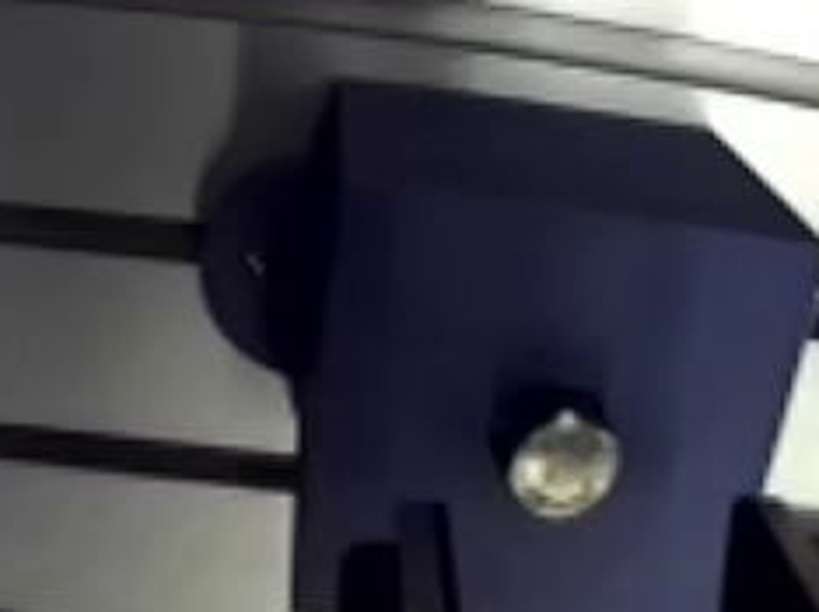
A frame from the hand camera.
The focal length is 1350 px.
<question>Tell me: right or left, which way does the shiny metal bolt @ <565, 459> have to move to be centred across the width of the photo?</question>
<answer>left</answer>
<question>As seen in the frame, should the shiny metal bolt be carried up or down to reach the dark blue block @ <572, 257>?</question>
<answer>up</answer>
<question>If the fingers spread to 30 millimeters, is the shiny metal bolt too wide for them?</question>
<answer>No.</answer>
